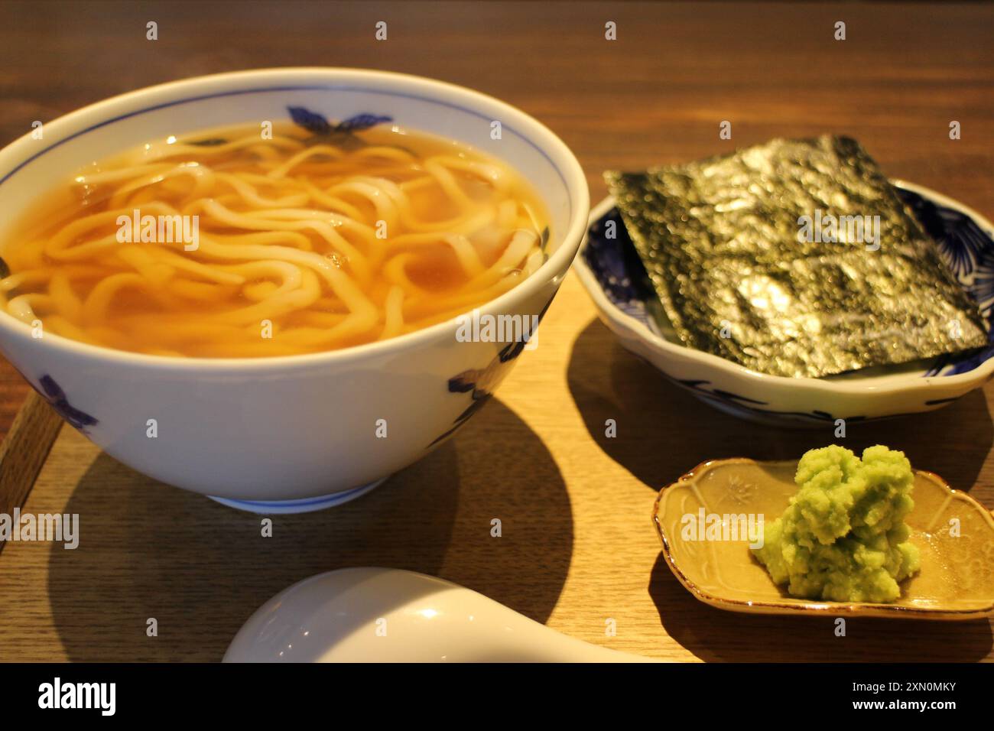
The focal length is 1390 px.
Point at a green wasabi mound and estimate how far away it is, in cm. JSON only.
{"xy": [845, 528], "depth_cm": 32.6}
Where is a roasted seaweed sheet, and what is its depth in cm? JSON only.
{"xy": [795, 261], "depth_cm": 44.6}
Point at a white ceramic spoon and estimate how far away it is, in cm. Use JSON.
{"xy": [400, 625], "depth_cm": 31.3}
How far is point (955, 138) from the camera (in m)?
0.586
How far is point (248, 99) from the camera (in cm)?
40.5
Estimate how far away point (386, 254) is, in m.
0.371
